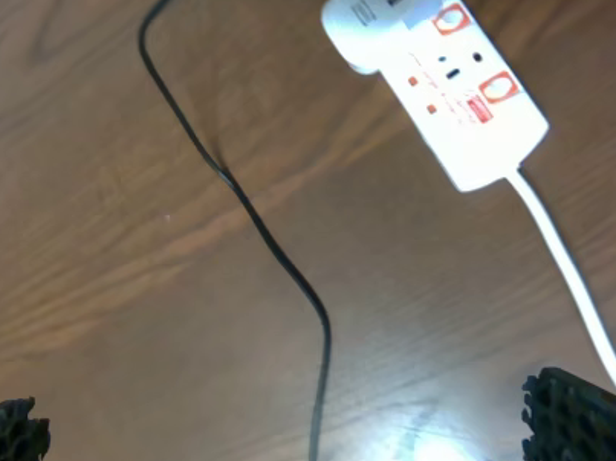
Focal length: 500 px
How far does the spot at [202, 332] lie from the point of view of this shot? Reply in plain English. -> 400 mm, roughly.
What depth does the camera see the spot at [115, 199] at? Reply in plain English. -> I'd say 418 mm.
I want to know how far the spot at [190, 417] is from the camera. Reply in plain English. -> Close to 404 mm.
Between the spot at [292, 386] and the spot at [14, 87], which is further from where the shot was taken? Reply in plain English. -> The spot at [14, 87] is further away.
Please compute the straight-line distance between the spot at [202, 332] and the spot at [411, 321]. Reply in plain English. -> Estimated: 166 mm.
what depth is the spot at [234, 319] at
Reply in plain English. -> I'd say 393 mm.
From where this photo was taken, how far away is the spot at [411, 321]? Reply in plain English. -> Estimated at 361 mm.
